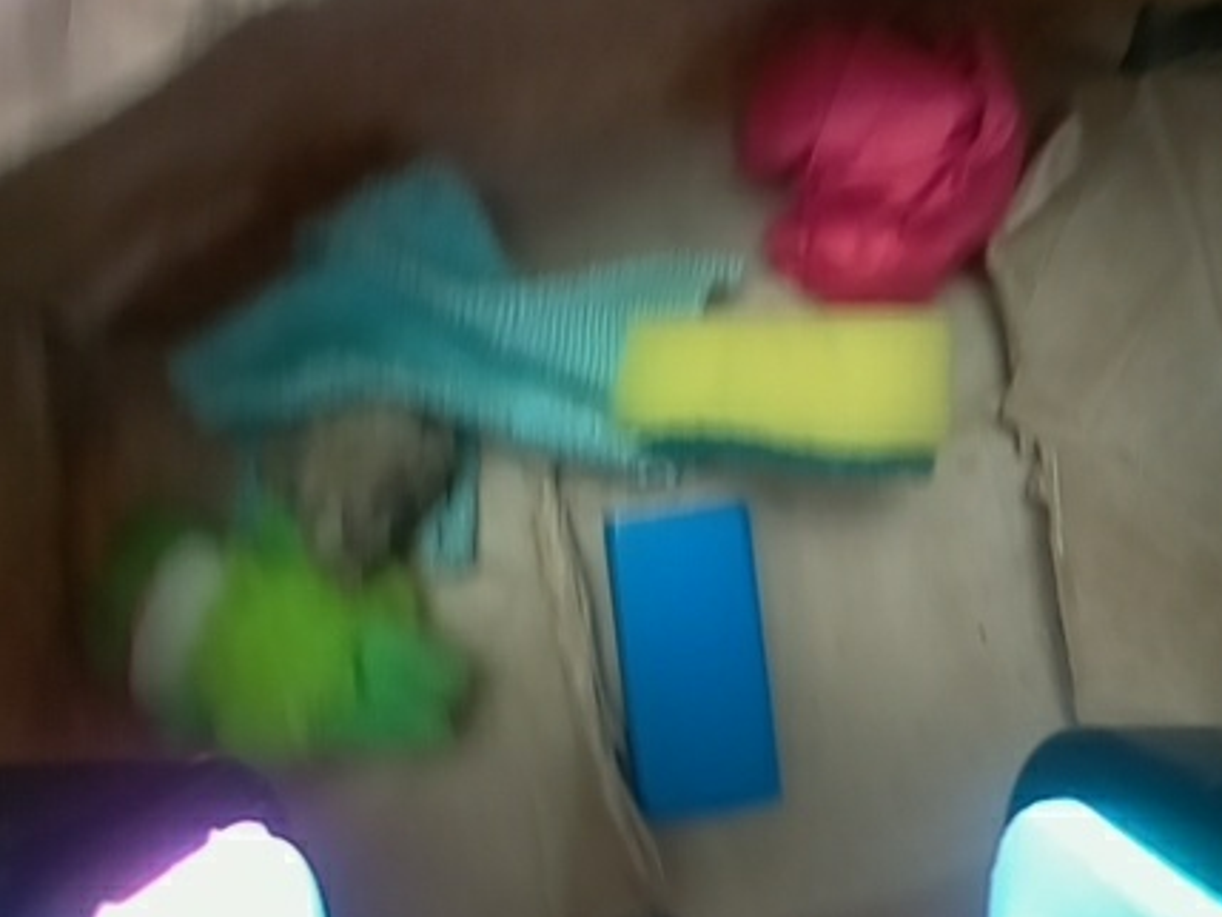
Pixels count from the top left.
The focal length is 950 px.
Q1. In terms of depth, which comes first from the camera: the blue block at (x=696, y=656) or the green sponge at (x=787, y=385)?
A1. green sponge

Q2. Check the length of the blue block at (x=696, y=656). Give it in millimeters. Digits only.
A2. 62

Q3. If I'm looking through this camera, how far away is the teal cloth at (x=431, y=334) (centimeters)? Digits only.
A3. 17.4

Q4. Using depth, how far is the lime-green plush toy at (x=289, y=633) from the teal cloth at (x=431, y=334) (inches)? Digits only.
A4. 2.4

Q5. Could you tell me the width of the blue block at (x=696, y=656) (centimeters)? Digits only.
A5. 2.9

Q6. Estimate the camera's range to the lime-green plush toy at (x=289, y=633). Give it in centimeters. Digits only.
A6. 17.6

